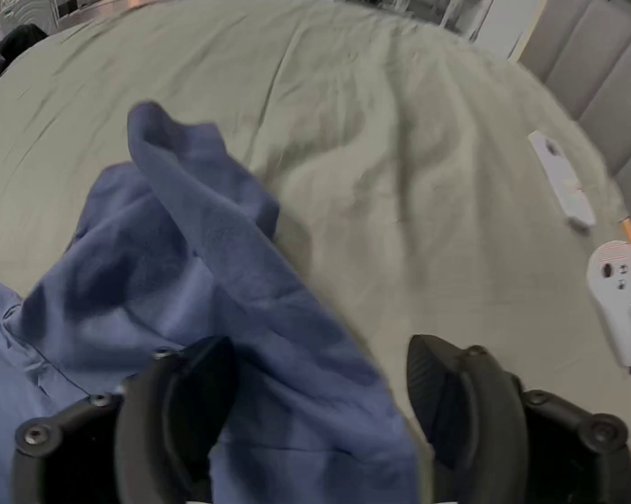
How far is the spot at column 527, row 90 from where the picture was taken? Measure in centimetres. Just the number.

40.9

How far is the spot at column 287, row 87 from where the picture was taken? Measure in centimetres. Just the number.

19.6

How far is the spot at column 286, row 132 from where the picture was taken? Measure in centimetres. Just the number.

16.8

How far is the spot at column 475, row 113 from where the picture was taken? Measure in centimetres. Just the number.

25.2

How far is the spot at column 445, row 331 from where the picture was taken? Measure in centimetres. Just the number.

12.6

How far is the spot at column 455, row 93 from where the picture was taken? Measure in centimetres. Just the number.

26.8

